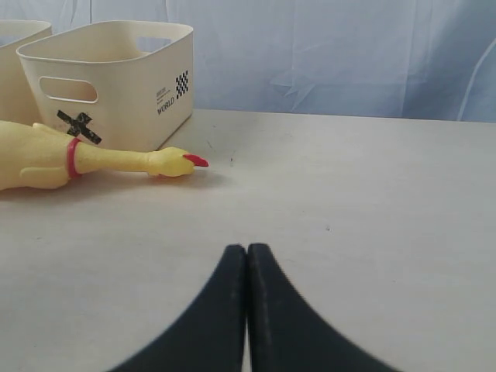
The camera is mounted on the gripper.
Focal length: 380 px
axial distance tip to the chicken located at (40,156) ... 13 inches
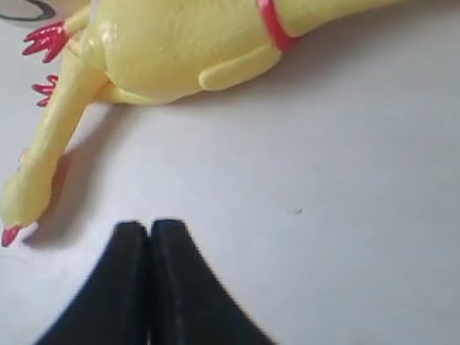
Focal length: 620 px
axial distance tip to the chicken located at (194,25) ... 10 inches
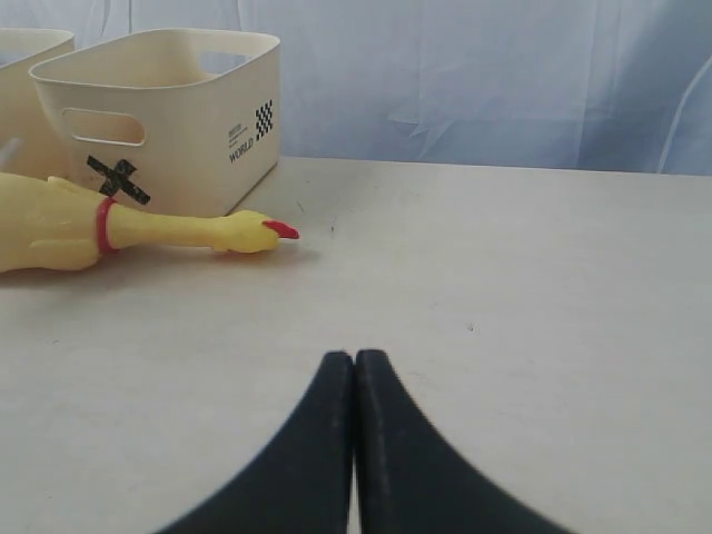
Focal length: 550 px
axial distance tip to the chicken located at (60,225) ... 13 inches
